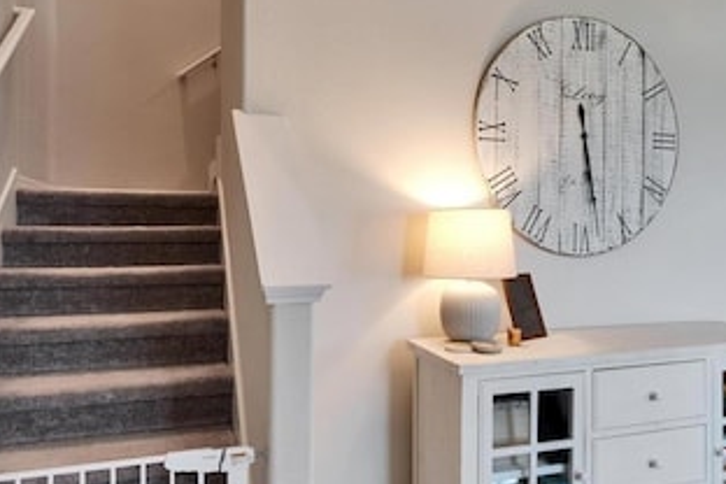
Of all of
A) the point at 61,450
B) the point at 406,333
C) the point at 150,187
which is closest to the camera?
the point at 61,450

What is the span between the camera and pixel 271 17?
2.35 metres

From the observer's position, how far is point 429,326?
8.31 feet

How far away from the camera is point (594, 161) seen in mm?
2720

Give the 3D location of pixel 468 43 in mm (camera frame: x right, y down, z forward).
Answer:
(429, -797, 2579)

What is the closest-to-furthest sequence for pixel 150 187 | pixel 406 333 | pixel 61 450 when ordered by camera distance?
pixel 61 450 → pixel 406 333 → pixel 150 187

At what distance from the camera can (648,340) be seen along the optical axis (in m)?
2.40

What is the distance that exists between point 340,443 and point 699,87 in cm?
224

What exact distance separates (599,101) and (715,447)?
4.73 feet

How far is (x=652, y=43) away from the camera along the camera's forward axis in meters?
2.84

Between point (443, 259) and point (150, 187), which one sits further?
point (150, 187)

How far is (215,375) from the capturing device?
225 cm

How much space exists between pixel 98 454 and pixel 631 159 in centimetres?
234

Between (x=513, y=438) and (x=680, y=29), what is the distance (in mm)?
2021

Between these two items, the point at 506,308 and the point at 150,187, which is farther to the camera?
the point at 150,187

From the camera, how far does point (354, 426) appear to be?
245cm

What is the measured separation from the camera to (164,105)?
428cm

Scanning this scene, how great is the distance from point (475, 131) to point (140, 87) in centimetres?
257

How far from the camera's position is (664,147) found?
2838 mm

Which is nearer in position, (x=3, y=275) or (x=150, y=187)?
(x=3, y=275)

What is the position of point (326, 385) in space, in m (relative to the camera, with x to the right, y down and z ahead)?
(-0.13, 0.53, 2.42)

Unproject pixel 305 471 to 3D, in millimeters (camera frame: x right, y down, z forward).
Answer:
(-138, 570, 1623)

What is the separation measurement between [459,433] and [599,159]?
1365 mm
